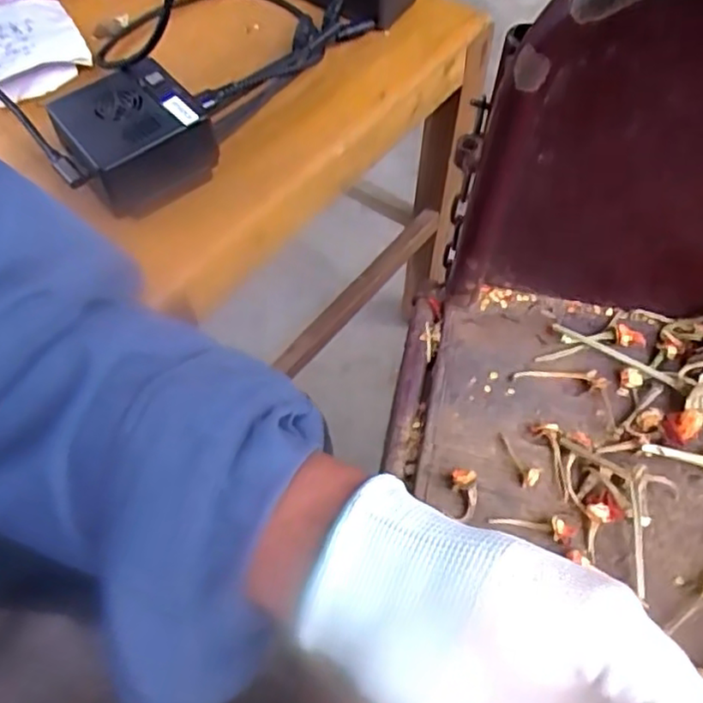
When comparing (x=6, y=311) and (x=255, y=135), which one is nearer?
(x=6, y=311)

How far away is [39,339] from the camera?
28.1cm

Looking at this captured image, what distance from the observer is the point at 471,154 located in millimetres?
305

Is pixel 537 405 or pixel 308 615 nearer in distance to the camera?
pixel 308 615

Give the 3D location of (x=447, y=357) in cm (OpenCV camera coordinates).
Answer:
(5.6, 0.4, 38.7)

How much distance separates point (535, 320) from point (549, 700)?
24.0 centimetres

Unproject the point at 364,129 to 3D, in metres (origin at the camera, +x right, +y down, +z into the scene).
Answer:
(0.010, -0.160, 0.480)

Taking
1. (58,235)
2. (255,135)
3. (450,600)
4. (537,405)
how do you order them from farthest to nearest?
(255,135), (537,405), (58,235), (450,600)

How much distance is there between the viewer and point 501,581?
19.9cm

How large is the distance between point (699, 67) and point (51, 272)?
27.6 centimetres

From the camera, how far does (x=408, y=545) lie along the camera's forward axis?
21.6cm

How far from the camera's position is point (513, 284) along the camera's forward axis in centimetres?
39.9

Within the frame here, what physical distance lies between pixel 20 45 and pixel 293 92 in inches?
8.09

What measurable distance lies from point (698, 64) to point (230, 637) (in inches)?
11.78

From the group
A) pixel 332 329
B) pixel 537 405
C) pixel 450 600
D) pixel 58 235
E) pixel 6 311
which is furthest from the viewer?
pixel 332 329

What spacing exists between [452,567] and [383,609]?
2.8cm

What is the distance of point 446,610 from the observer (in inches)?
8.12

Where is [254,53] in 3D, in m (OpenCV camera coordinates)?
(-0.077, -0.237, 0.528)

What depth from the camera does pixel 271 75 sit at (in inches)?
18.18

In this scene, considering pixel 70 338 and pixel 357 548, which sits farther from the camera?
pixel 70 338

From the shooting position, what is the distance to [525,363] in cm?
38.0

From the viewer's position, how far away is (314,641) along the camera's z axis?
0.734 ft

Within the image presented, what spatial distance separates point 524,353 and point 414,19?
0.990ft
